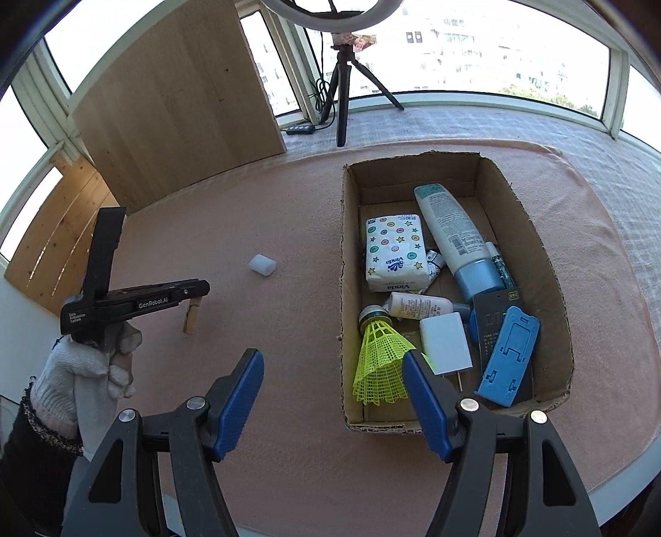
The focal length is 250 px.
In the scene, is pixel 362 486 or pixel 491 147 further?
pixel 491 147

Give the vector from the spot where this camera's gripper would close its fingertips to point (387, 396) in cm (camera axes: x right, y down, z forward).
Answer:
(4.2, 4.9, 5.3)

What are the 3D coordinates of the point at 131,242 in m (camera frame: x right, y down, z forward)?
(-0.484, -0.107, 0.470)

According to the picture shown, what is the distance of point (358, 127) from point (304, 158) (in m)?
0.14

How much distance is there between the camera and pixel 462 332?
0.18 meters

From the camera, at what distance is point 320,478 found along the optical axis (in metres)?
0.17

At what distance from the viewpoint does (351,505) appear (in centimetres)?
15.5

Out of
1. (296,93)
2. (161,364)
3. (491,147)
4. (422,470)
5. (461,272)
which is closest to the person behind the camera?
(422,470)

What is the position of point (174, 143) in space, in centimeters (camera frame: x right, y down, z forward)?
(-34.5, -31.3, 41.3)

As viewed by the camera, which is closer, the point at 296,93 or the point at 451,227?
the point at 451,227

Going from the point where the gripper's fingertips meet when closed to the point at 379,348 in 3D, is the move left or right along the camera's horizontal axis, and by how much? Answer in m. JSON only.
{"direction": "right", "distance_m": 0.031}

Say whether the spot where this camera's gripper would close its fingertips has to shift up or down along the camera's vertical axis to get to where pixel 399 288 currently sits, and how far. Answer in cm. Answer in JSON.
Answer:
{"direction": "up", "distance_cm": 3.5}

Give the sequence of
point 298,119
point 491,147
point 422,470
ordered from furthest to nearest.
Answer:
point 298,119
point 491,147
point 422,470

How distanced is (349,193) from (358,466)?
258 mm

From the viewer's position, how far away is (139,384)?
0.881 ft

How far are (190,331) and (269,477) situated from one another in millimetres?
192

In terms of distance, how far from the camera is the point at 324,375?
0.22m

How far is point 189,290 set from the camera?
0.25m

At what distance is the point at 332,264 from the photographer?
0.28 metres

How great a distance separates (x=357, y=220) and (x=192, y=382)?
26.4cm

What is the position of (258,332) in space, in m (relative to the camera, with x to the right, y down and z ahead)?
(-0.078, 0.048, 0.261)

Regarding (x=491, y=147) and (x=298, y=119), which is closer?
(x=491, y=147)

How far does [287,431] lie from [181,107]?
1.889 feet

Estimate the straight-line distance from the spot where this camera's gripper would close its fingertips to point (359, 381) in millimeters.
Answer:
42

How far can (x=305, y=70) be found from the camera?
366 millimetres

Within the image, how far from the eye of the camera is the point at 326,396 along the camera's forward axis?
0.21 metres

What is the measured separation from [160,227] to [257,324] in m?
0.38
